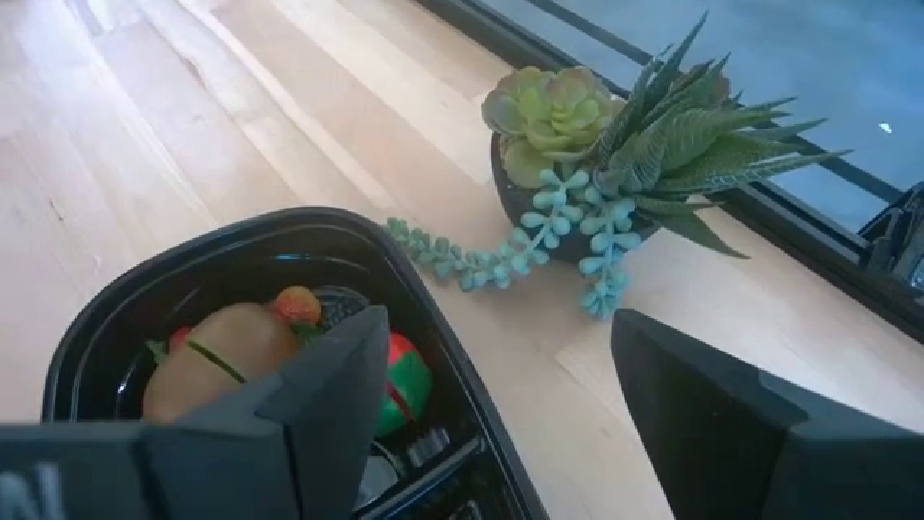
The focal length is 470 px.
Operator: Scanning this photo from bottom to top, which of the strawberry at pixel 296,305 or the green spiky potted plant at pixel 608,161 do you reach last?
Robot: the green spiky potted plant
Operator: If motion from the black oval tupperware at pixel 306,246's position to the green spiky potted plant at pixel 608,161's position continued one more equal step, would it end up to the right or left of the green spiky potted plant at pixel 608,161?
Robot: right
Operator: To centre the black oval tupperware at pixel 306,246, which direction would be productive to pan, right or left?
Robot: left
